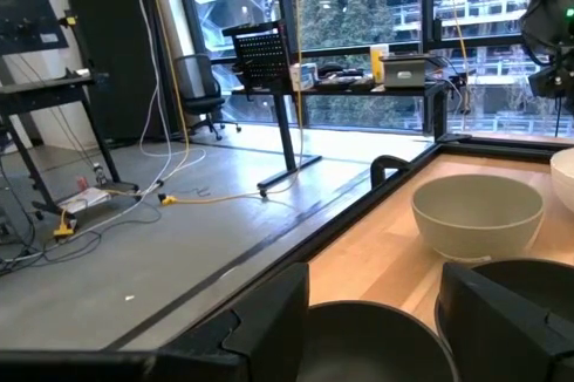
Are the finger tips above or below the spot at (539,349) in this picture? above
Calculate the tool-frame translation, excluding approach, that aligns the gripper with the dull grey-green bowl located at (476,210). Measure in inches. 6.6 inches right, 4.4 inches down
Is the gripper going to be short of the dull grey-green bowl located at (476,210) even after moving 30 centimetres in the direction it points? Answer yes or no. yes
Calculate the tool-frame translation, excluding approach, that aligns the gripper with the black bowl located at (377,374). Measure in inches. 0.6 inches right, 6.4 inches down
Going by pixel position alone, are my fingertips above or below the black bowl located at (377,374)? above
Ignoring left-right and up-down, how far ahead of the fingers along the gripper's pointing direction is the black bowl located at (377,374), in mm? ~138 millimetres
